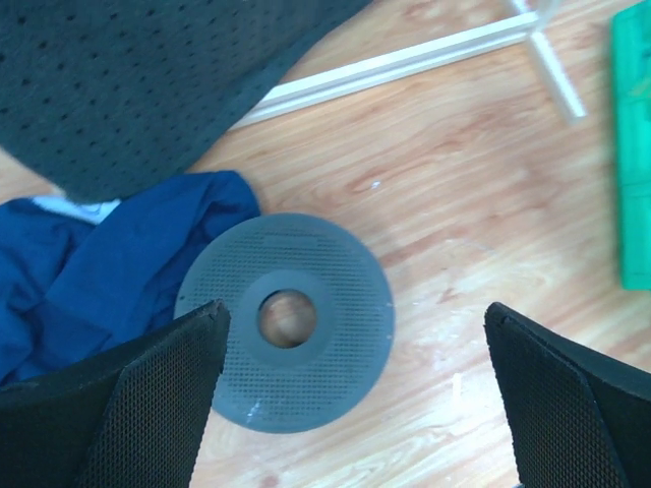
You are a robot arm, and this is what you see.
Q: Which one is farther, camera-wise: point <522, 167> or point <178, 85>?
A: point <522, 167>
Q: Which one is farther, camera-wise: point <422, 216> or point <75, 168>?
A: point <422, 216>
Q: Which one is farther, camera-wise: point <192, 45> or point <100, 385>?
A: point <192, 45>
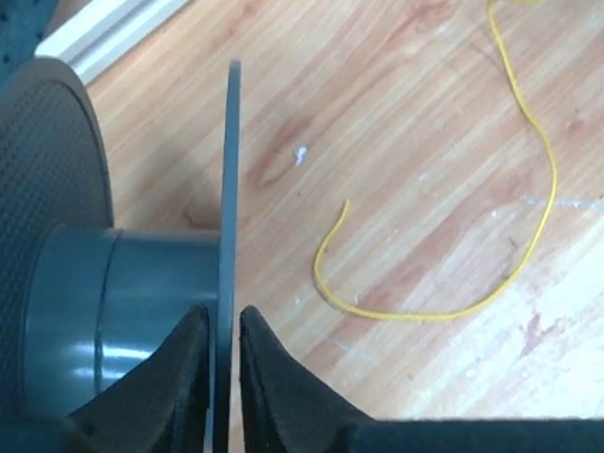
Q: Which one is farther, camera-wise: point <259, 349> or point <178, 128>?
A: point <178, 128>
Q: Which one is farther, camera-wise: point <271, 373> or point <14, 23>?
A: point <14, 23>
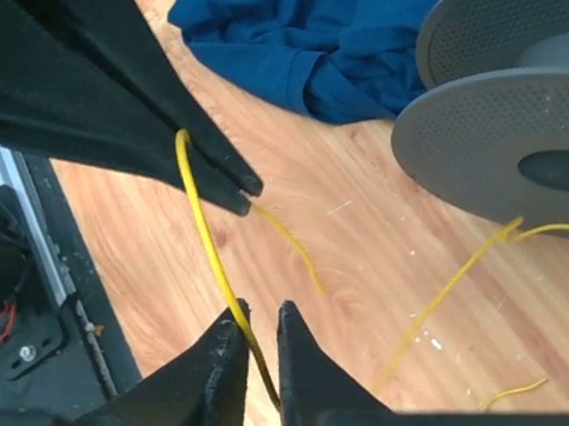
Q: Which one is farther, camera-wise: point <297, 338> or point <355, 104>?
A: point <355, 104>
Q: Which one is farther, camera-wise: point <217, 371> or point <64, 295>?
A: point <64, 295>
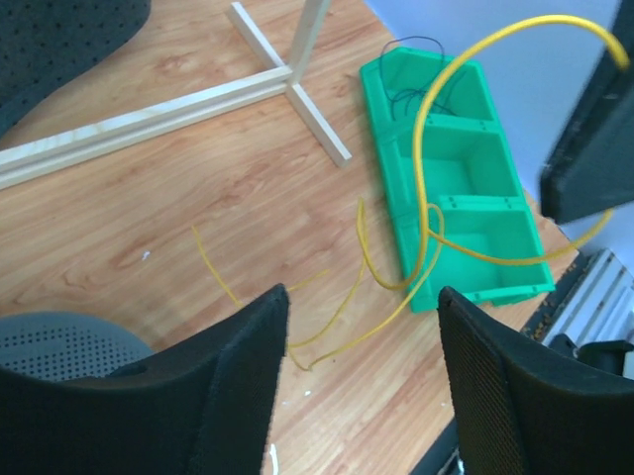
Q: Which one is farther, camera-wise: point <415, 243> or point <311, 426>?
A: point <415, 243>
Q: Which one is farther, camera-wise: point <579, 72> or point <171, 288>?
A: point <579, 72>
